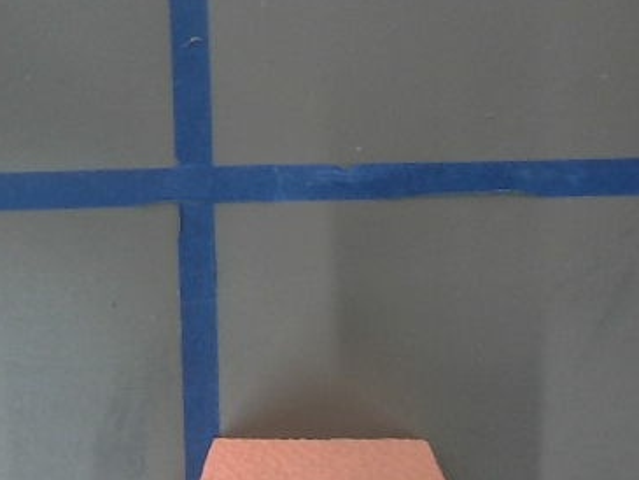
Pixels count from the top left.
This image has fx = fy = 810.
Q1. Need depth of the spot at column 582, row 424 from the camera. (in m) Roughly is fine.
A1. 0.23m.

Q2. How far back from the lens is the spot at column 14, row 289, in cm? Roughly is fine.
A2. 22cm.

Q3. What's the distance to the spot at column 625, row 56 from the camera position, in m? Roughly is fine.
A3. 0.22m.

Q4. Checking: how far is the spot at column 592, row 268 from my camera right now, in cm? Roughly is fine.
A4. 22cm.

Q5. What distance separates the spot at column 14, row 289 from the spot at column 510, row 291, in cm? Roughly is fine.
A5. 13cm.

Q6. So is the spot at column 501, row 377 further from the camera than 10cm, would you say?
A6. Yes.

